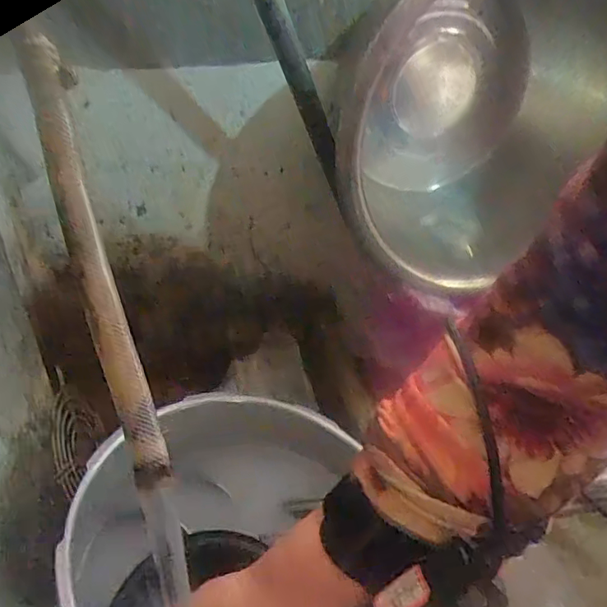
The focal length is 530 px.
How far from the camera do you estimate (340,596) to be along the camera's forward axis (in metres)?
0.271

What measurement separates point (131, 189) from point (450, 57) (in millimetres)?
506

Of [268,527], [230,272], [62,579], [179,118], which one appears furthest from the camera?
[230,272]

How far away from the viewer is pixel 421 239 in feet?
2.990

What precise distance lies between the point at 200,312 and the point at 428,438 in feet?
2.557

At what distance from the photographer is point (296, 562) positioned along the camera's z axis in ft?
0.950

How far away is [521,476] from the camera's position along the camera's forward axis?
0.254 meters

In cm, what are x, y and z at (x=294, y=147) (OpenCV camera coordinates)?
(-1.3, -23.9, 81.4)

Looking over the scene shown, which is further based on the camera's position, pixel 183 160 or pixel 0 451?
pixel 183 160

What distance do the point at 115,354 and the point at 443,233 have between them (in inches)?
28.94

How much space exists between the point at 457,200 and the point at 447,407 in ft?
2.278

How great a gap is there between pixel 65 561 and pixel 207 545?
0.130 m

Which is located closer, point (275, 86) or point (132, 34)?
point (132, 34)

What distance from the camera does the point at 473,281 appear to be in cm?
73.7

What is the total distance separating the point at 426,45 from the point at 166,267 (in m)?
0.517

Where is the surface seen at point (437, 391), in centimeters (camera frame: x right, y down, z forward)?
(6.8, 4.4, 27.1)

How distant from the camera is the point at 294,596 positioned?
0.284 m

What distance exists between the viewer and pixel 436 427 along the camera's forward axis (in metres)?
0.264

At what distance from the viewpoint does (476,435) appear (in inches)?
10.04

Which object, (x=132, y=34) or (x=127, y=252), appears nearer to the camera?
(x=132, y=34)

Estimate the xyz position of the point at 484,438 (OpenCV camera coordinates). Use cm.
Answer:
(8.6, 6.4, 25.4)

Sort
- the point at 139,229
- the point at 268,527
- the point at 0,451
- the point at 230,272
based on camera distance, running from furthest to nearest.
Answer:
the point at 230,272 > the point at 139,229 > the point at 268,527 > the point at 0,451

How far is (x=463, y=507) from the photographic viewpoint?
0.254 metres
